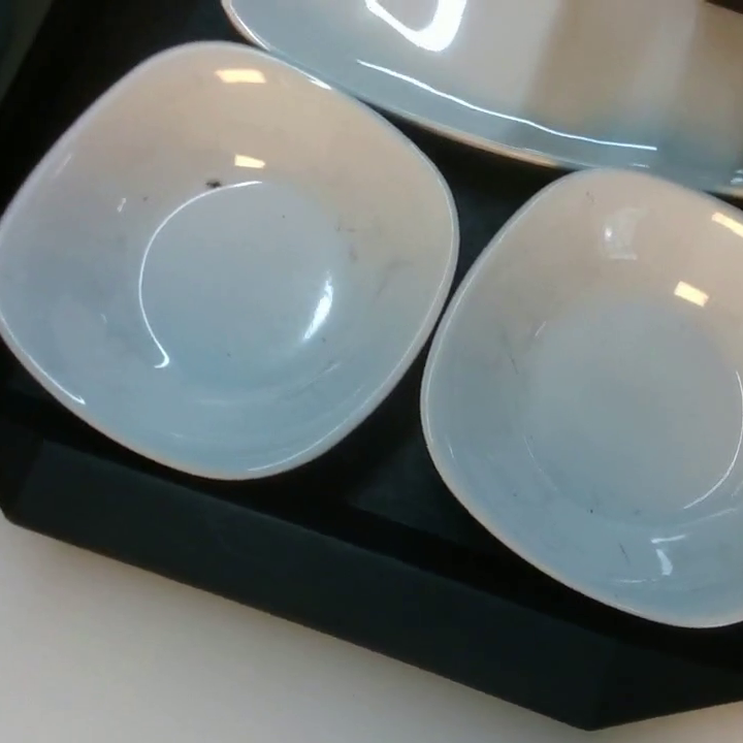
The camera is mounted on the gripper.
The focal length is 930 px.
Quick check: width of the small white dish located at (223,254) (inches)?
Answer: ~4.9 inches
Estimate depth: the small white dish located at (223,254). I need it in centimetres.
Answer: ~30.1 centimetres
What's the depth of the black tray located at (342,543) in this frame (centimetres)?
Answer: ~25.9 centimetres
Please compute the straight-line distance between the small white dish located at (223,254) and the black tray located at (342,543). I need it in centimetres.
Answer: ~10.5 centimetres
